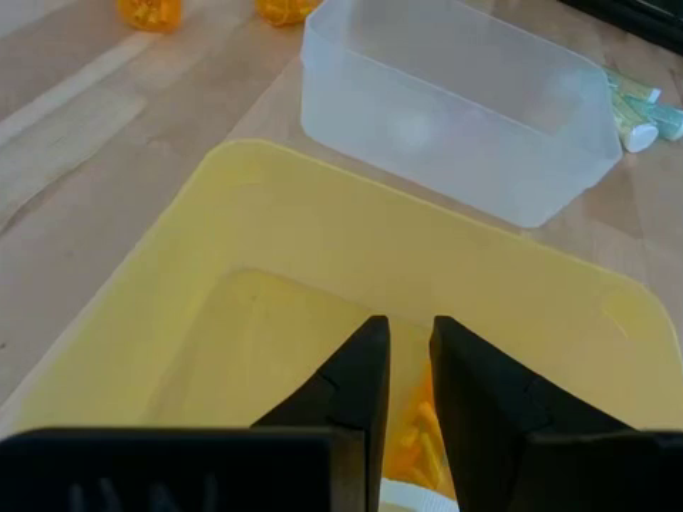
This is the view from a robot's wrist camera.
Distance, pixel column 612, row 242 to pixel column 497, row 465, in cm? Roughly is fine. Around 30 centimetres.
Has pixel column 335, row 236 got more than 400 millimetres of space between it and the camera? No
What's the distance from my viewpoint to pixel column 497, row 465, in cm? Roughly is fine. The camera is 6 centimetres from pixel column 497, row 465.
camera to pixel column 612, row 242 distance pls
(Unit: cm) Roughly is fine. 31 centimetres.
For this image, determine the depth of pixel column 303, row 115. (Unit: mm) I'd estimate 284 millimetres.
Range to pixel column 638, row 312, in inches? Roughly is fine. About 7 inches from the camera.
